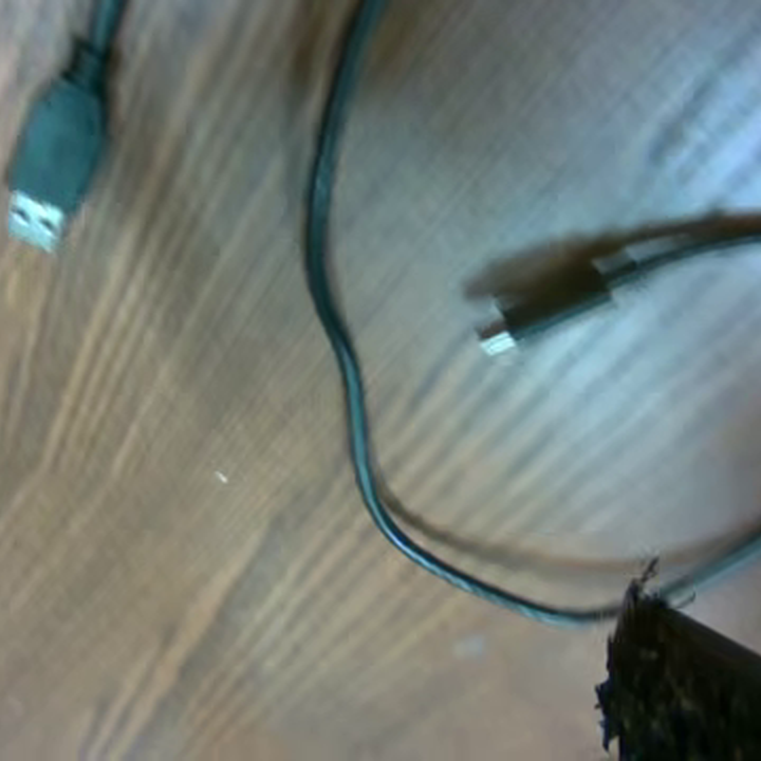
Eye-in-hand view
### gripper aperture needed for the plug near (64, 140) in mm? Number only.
17

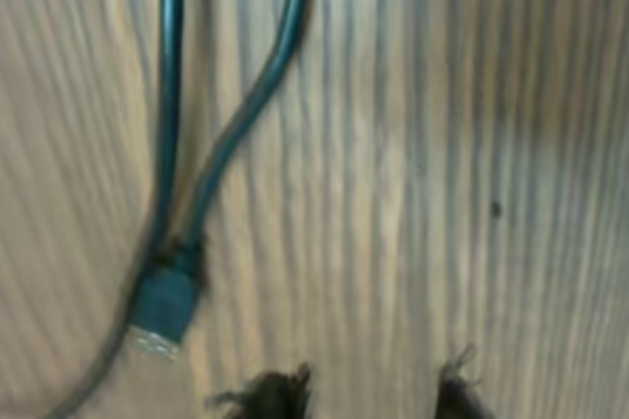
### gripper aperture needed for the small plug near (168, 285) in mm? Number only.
18

